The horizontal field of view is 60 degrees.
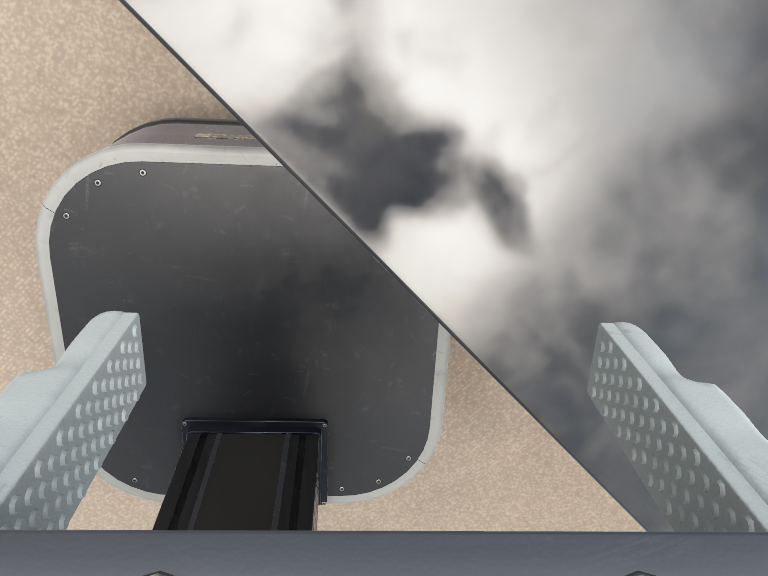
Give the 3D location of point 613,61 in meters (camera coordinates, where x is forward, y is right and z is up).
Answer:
(0.193, 0.067, 0.066)

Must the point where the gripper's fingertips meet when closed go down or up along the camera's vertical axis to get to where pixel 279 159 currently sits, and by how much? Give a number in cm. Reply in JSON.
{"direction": "up", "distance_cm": 5.5}

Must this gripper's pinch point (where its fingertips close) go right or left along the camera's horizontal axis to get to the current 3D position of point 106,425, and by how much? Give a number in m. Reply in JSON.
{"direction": "left", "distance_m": 0.054}

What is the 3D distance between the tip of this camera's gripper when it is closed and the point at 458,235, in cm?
6.4

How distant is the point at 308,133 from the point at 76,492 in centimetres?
11.8

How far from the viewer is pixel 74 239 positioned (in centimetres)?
73.0

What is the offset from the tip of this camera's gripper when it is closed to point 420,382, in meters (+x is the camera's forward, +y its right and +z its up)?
(0.659, 0.049, -0.102)

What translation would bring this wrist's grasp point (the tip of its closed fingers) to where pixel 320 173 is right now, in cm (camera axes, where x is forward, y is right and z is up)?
(3.9, -1.7, 5.1)

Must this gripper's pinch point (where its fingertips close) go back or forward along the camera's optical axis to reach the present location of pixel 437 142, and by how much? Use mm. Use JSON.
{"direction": "forward", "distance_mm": 37}

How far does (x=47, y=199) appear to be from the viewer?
0.713 meters

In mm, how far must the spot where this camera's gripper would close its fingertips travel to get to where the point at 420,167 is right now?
68

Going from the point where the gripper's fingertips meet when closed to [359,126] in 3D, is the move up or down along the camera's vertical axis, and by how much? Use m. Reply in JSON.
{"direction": "up", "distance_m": 0.064}

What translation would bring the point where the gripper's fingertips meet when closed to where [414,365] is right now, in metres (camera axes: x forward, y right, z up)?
(0.650, 0.041, -0.080)

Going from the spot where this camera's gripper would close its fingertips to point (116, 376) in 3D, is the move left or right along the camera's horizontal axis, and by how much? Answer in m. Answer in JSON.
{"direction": "left", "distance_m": 0.054}

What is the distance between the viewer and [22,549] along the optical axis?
0.229 feet

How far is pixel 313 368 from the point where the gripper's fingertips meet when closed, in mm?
655

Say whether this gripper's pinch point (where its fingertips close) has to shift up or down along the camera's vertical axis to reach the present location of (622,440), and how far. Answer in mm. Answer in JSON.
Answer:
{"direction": "down", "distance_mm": 18}

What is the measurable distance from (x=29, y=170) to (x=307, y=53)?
90.7 cm

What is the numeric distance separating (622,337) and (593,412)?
9.5 centimetres

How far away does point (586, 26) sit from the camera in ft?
0.619
